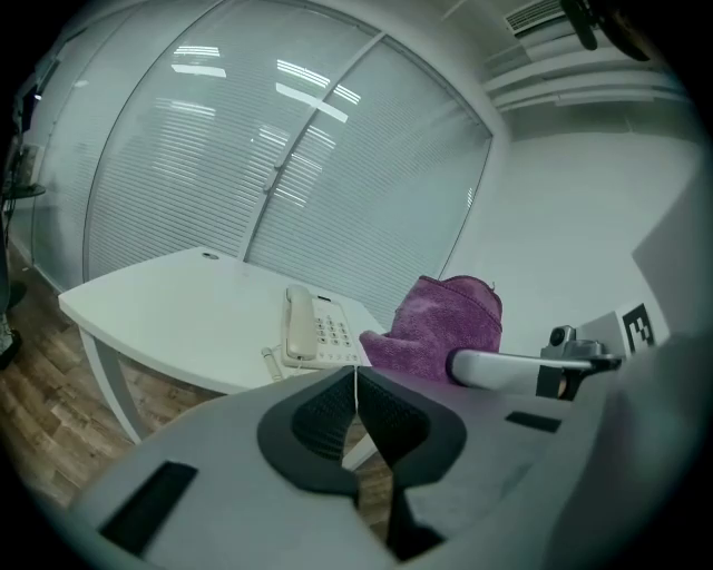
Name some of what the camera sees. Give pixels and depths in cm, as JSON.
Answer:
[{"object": "cloth", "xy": [440, 328], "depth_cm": 11.6}, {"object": "telephone", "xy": [314, 328], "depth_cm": 31.6}]

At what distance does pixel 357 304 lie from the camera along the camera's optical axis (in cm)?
84.8

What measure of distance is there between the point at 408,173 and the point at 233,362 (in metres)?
1.014

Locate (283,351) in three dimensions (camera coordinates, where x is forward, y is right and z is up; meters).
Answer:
(0.260, -0.126, -0.116)

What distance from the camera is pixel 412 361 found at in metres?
0.112

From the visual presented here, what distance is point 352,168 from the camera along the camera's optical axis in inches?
27.21

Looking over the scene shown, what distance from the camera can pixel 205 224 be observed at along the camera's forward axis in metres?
0.544

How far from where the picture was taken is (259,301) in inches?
16.65

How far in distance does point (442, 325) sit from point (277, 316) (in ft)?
1.278

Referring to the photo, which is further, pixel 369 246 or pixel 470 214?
pixel 470 214

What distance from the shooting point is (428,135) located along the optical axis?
2.415ft

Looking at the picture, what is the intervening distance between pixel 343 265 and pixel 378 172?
49.8 centimetres

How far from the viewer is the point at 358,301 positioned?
91.8 centimetres

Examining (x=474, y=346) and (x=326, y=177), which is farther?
(x=326, y=177)

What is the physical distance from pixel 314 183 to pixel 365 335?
741 millimetres

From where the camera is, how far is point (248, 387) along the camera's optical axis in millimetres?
185

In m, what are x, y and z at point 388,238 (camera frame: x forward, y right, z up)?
(0.859, 0.160, 0.233)

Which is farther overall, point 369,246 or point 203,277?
point 369,246
